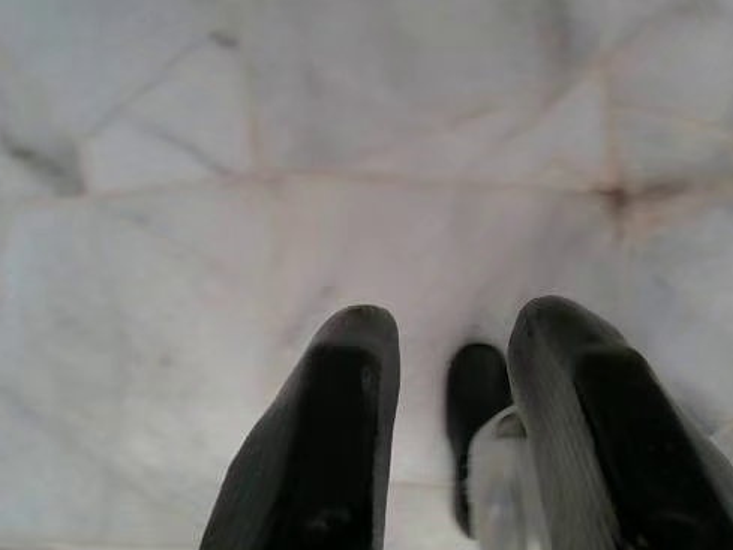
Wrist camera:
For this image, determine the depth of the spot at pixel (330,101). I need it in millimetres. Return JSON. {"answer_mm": 675}
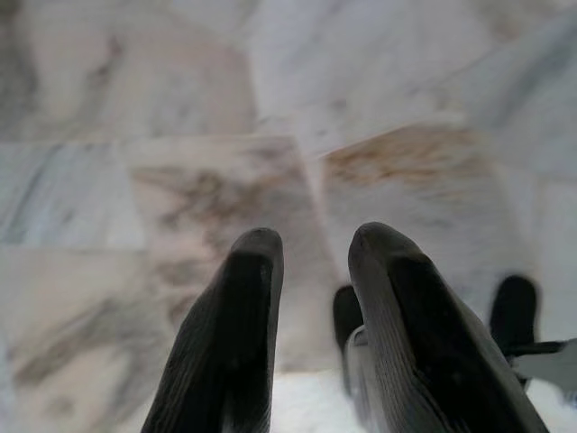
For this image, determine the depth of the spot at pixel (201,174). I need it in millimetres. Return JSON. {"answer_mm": 696}
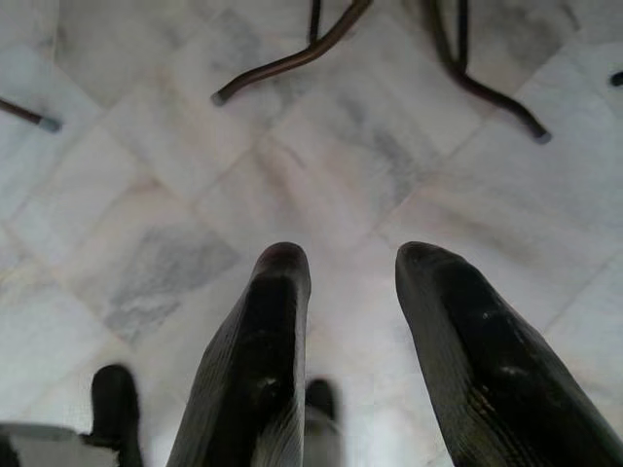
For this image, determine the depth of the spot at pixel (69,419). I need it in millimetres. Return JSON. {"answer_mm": 647}
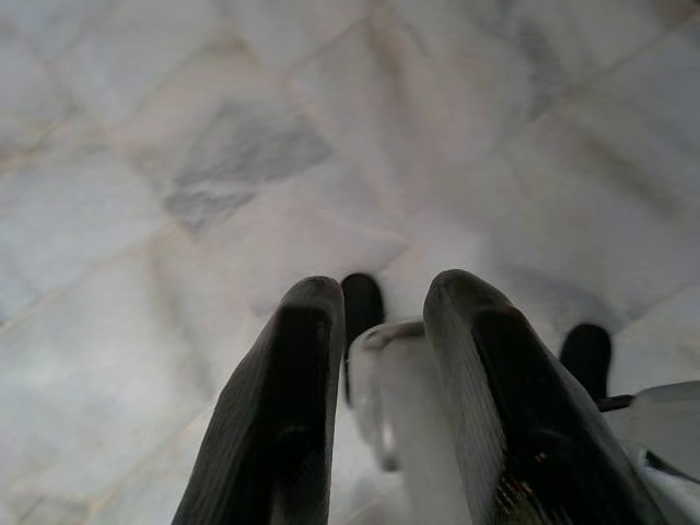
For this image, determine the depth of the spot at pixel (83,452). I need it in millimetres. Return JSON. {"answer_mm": 662}
